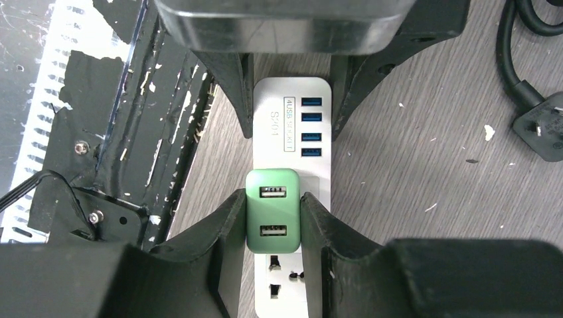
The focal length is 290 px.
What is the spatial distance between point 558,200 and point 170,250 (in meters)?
0.253

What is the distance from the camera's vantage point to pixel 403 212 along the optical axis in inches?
8.12

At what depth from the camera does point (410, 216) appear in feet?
0.676

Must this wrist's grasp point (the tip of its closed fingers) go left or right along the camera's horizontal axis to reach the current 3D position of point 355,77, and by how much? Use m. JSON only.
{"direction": "right", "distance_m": 0.040}

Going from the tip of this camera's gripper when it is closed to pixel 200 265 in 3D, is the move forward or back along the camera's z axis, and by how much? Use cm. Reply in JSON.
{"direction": "back", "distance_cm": 8.4}

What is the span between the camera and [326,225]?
0.095m

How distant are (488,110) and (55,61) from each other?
0.318 meters

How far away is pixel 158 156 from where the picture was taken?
220mm

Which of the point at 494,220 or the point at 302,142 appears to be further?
the point at 494,220

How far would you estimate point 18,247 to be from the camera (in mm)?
34

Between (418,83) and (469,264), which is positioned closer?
(469,264)

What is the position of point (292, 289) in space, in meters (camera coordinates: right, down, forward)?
(0.009, 0.079, 0.178)

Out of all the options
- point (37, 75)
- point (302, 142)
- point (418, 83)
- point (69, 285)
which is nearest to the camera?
point (69, 285)

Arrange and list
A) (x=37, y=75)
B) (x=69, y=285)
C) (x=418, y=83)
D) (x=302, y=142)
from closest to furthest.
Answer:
(x=69, y=285) < (x=302, y=142) < (x=418, y=83) < (x=37, y=75)

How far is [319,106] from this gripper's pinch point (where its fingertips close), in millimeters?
66

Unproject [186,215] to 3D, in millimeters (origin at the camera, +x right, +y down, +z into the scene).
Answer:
(-71, 41, 222)

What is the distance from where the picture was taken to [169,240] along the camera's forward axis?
0.085m

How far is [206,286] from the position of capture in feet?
0.234

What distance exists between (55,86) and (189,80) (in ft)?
0.348

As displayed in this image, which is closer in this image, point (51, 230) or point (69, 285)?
point (69, 285)

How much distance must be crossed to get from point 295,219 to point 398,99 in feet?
0.405

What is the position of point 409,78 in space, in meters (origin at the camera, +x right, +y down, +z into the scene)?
(0.091, -0.058, 0.198)

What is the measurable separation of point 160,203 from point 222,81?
4.94 inches

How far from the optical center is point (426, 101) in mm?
198

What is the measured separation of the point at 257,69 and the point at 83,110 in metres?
0.137

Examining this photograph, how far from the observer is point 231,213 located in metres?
0.111

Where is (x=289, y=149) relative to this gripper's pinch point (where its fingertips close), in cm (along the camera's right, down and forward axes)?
(1.0, -2.6, 2.8)
